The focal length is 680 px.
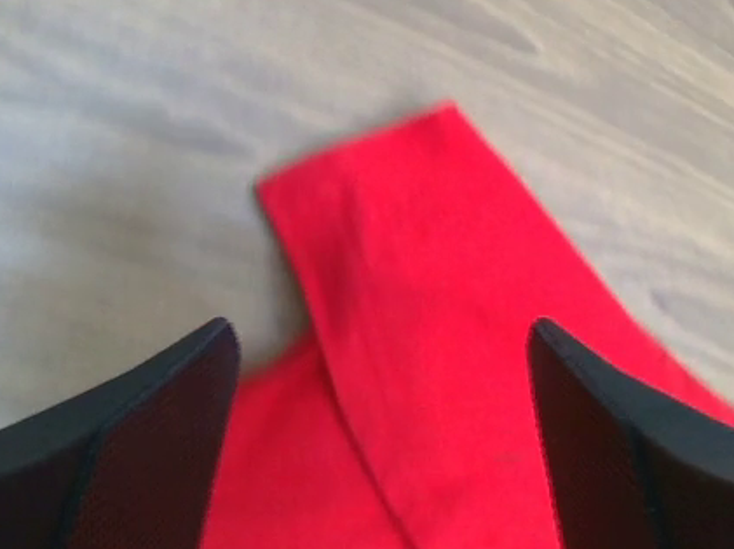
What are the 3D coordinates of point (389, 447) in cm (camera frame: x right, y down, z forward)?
(0.8, 5.9, 23.5)

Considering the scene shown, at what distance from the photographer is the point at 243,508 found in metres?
0.22

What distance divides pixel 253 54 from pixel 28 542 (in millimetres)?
170

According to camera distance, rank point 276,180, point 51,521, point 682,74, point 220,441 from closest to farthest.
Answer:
point 51,521 < point 220,441 < point 276,180 < point 682,74

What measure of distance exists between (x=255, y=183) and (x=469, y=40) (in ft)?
0.30

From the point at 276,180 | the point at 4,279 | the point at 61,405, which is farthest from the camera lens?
the point at 276,180

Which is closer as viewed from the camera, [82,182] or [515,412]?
[82,182]

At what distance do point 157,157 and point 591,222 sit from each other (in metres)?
0.16

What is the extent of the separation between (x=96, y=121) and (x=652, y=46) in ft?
0.69

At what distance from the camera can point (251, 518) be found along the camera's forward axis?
22.0 centimetres

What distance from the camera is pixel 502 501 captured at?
25.4 centimetres

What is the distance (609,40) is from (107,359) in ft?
0.70

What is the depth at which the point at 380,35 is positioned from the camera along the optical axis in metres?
0.23

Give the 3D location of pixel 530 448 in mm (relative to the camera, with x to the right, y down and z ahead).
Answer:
(62, 66, 256)

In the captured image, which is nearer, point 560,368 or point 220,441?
point 560,368

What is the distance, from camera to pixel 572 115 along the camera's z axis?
255mm

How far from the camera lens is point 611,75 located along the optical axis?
0.854 feet

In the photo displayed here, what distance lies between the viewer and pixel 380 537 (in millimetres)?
236

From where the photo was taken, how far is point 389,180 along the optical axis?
229mm

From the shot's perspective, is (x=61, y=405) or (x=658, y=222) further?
(x=658, y=222)

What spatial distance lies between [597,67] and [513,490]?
0.542ft

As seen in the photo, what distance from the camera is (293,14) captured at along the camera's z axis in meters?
0.21

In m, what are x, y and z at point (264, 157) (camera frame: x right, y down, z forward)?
(-0.032, -0.037, 0.216)
